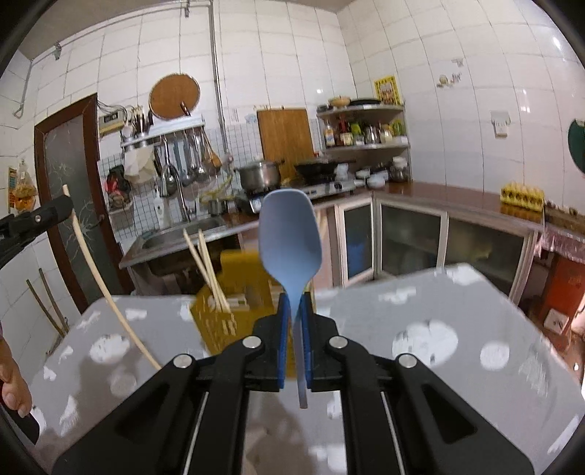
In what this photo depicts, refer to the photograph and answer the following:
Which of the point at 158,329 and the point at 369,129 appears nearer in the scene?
the point at 158,329

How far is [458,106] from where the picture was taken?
1.059 m

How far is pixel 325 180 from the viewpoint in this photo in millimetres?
1419

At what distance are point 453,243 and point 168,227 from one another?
172.8 cm

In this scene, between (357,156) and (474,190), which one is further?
(357,156)

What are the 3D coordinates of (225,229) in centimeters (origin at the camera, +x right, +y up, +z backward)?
(-32.5, 4.9, -105.0)

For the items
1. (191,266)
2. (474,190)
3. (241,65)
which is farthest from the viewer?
(241,65)

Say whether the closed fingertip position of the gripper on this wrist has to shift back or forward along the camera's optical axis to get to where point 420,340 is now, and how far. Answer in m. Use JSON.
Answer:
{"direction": "forward", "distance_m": 0.157}

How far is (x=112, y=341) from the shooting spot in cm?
33.9

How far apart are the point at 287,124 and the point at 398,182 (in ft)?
3.296

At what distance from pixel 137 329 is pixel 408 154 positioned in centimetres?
202.6

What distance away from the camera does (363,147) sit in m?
1.598

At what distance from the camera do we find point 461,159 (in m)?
1.220

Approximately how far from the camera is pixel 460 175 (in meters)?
1.276

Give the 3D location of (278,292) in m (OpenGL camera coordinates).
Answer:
(-0.022, -0.074, -0.313)

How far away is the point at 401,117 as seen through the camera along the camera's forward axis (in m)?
1.524

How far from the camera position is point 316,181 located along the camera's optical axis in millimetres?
1424

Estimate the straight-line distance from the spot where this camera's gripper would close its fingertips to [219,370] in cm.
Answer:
7.6

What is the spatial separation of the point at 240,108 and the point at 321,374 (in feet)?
5.716

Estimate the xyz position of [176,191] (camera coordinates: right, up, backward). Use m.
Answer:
(-0.785, 0.326, -1.340)

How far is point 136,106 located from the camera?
1060mm

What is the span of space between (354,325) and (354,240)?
1.155 m

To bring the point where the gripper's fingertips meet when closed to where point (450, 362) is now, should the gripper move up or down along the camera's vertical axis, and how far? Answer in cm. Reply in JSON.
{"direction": "down", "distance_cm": 14.0}

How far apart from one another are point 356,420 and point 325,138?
6.539 ft

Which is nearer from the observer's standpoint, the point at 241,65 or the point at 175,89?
the point at 175,89

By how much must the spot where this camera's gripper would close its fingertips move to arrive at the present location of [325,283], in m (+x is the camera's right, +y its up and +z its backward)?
(0.221, -0.261, -1.385)

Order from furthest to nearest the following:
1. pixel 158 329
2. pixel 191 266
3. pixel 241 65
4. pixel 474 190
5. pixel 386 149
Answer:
1. pixel 386 149
2. pixel 241 65
3. pixel 474 190
4. pixel 191 266
5. pixel 158 329
